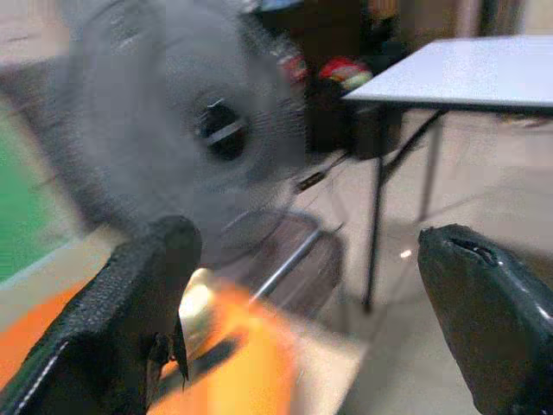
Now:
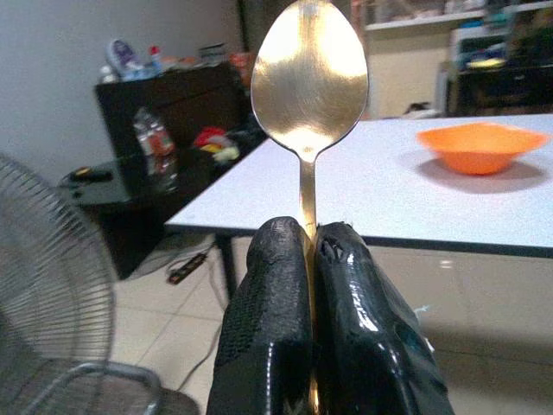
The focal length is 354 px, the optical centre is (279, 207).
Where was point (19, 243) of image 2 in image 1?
[264, 93]
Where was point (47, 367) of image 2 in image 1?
[266, 179]
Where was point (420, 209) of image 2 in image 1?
out of view
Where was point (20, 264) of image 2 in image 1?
[264, 106]
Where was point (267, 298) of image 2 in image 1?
on the gripper
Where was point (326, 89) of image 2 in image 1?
out of view
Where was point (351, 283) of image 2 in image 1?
on the gripper
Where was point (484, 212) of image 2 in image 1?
out of view
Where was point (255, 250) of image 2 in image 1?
on the gripper
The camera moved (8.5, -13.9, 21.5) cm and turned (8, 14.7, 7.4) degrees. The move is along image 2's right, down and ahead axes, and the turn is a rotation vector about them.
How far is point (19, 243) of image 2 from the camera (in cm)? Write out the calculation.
Same point in image 1: (264, 93)
Lens distortion: small
With the camera's turn undone = (264, 93) rotated by (-8, -14.7, -7.4) degrees = (160, 150)
Parallax in x = 160 − 19 = 141 px
Pixels from centre = 160 − 279 = -119 px
Depth = (focal length × move right − pixels from centre × move ahead) ÷ parallax = (354 × 8.5 − (-119) × 21.5) ÷ 141 = (3009 − (-2558.5)) ÷ 141 = 5567.5 ÷ 141 = 39.5 cm
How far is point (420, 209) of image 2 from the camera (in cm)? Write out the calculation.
Same point in image 1: out of view, so can't triangulate
Depth by eye ≈ 52.0 cm
